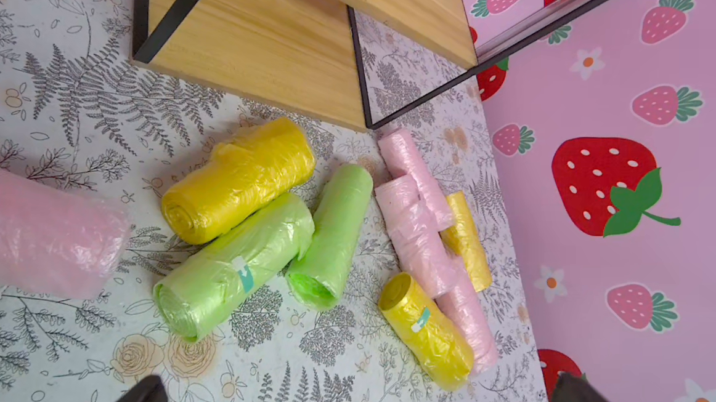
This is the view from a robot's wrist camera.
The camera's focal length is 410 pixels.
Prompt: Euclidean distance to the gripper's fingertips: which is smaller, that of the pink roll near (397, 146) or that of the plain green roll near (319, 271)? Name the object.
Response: the plain green roll

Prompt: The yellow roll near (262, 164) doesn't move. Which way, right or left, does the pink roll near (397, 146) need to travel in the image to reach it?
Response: left

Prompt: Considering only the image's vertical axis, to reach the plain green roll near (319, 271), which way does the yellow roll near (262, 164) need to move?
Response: down

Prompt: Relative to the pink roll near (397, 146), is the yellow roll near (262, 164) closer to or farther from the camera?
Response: closer

